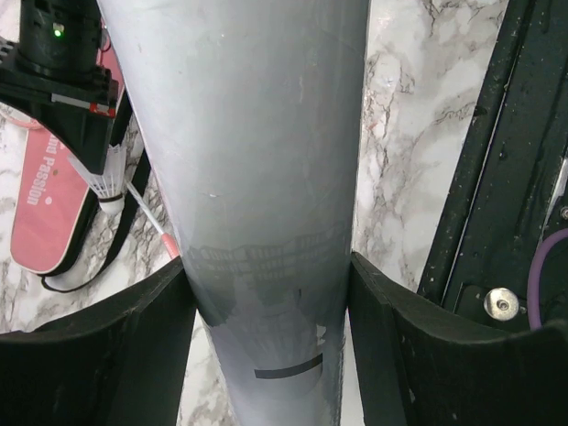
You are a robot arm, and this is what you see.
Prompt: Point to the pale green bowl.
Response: Not in view

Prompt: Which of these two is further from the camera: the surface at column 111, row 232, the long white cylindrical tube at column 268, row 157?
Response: The surface at column 111, row 232

